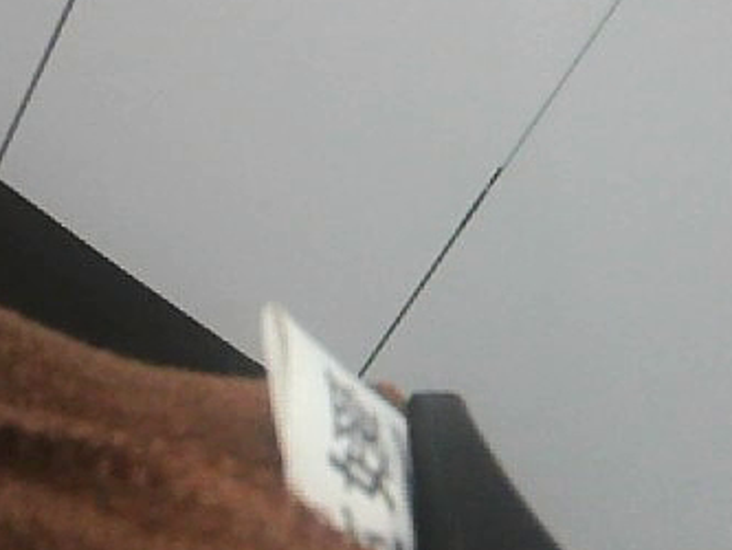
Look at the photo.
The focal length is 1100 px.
camera to the point at (143, 166) distance pls
1: 79.3 cm 2: 43.1 cm 3: 145.9 cm 4: 23.4 cm
1
Check if the point at (664, 174) is closer to camera than the point at (71, 278).
1: Yes 2: No
1
Work out how far the point at (143, 166) is from the point at (671, 82).
1: 37.3 cm 2: 243.1 cm 3: 130.2 cm 4: 69.7 cm
1
Could you estimate how far the point at (671, 82) is from the camera?
1: 15.2 cm 2: 31.6 cm 3: 7.4 cm 4: 65.3 cm
4
Camera-to-point at (634, 232) range?
1: 33.4 cm 2: 70.1 cm 3: 16.0 cm
2
I want to know how far the point at (416, 346) is from the camera.
1: 164.0 cm 2: 78.4 cm 3: 17.9 cm 4: 37.5 cm
2
